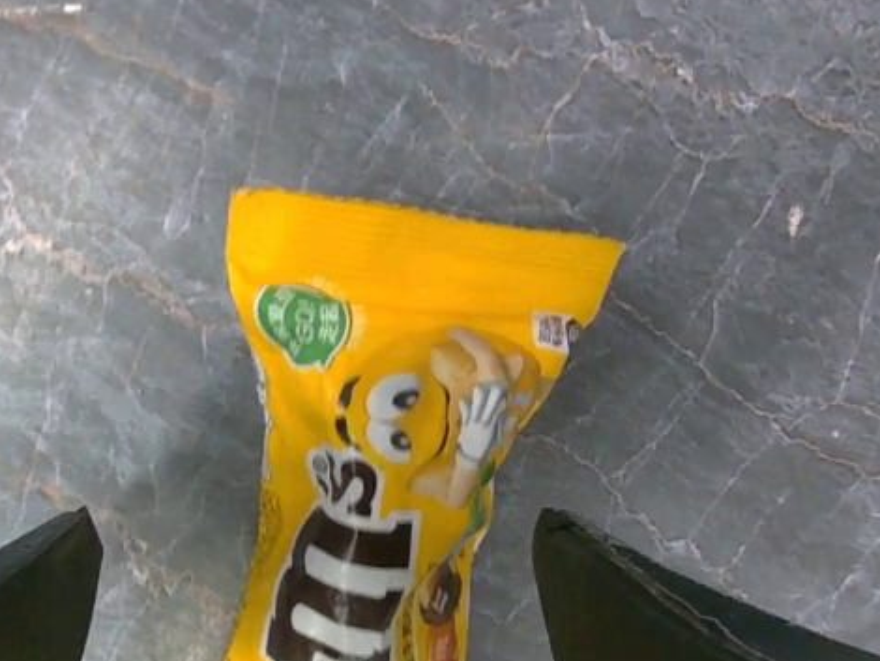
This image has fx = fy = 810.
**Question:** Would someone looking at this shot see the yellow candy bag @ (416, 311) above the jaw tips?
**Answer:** Yes

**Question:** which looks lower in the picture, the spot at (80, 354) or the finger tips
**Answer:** The finger tips

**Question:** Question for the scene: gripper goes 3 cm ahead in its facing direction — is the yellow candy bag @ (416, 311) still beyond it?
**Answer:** No

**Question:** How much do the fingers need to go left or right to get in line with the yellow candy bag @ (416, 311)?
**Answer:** Right by 1.6 cm

